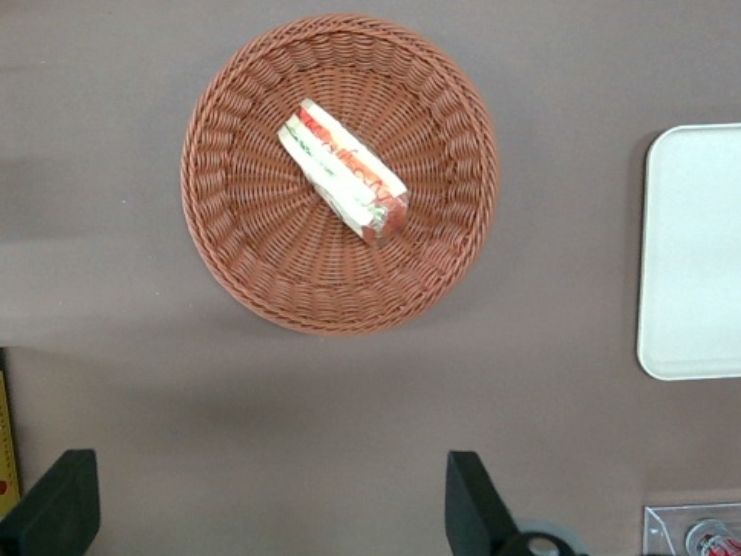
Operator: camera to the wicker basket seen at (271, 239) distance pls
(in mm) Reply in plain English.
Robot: The wicker basket seen at (271, 239) appears at a camera distance of 601 millimetres.
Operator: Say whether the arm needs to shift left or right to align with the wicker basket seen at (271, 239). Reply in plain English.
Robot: Relative to my fingers, the wicker basket seen at (271, 239) is on my left.
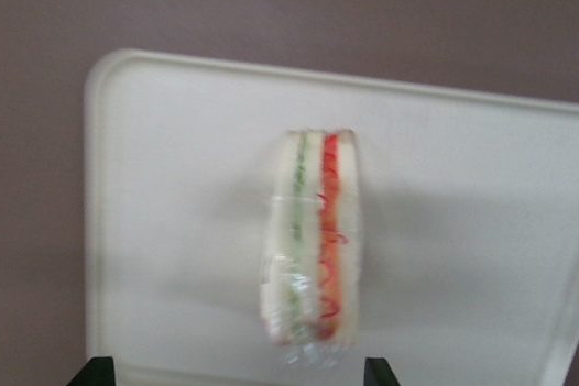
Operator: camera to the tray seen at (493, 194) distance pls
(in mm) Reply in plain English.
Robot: The tray seen at (493, 194) appears at a camera distance of 301 millimetres.
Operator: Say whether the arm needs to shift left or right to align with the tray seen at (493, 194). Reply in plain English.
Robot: Relative to my fingers, the tray seen at (493, 194) is on my right.
